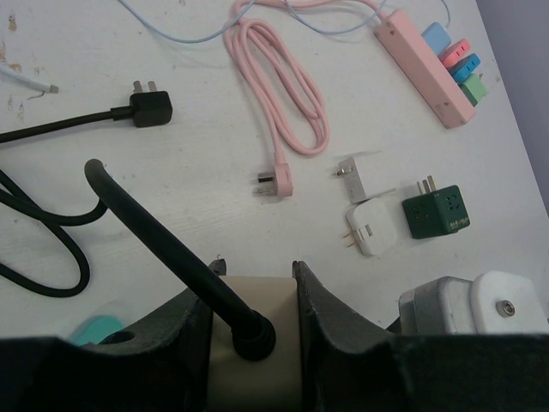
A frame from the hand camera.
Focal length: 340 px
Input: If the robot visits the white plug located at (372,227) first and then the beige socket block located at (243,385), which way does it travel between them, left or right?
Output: Left.
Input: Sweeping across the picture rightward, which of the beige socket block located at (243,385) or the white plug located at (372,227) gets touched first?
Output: The beige socket block.
